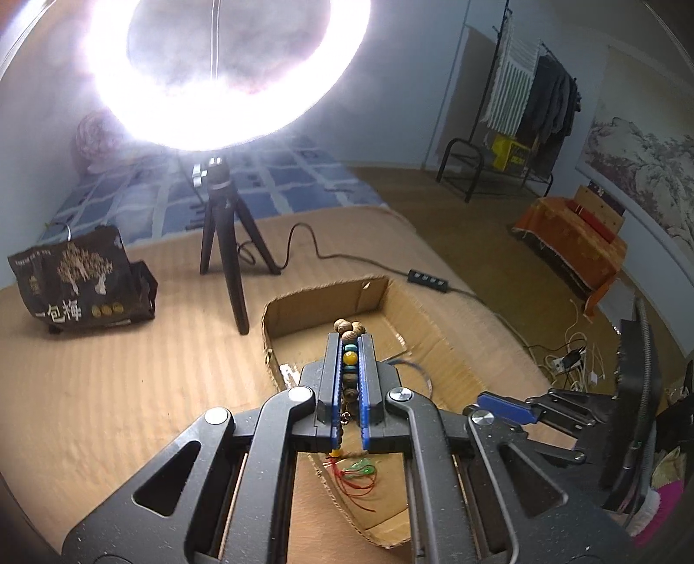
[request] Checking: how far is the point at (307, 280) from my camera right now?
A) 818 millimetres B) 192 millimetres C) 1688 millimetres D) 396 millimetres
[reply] D)
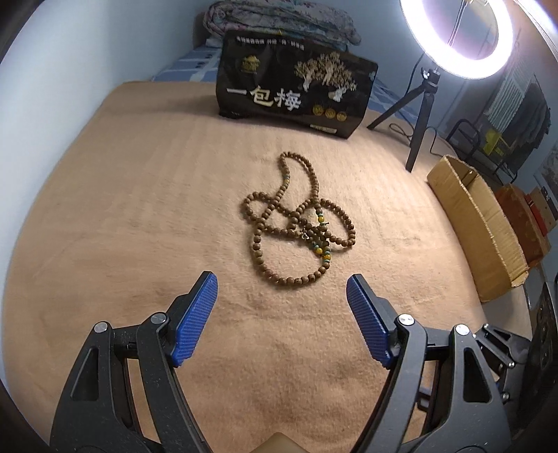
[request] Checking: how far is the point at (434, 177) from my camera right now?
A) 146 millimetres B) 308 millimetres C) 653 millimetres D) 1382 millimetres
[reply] B)
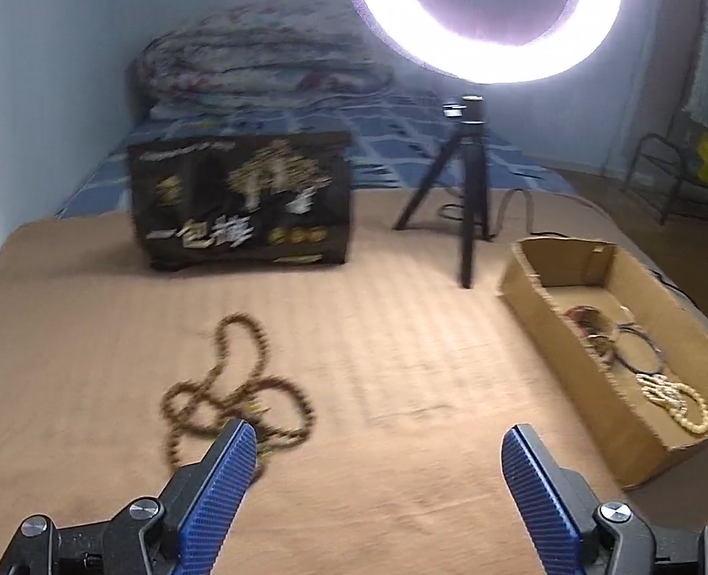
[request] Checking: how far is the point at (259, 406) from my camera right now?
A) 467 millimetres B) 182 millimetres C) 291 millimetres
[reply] C)
